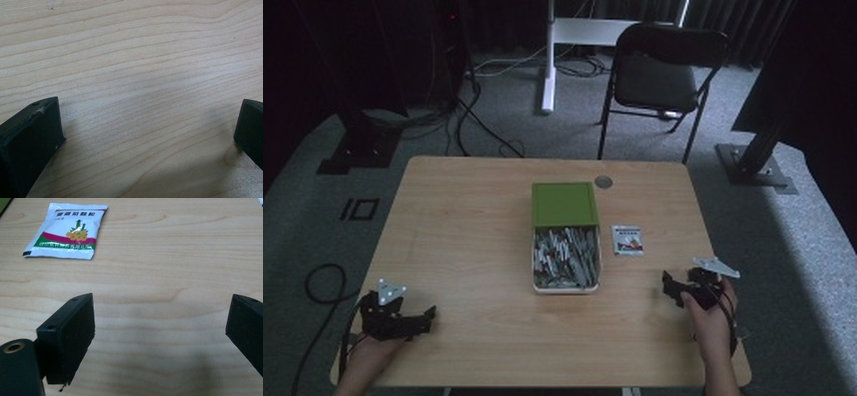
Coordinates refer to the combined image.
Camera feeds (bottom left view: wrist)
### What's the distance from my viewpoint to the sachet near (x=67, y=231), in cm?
18.5 cm

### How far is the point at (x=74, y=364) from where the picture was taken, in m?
0.077 m

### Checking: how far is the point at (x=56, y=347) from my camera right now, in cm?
6.7 cm

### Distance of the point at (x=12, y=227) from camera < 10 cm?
no

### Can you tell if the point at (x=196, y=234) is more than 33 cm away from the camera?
no

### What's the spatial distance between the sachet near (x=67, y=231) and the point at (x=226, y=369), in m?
0.185 m

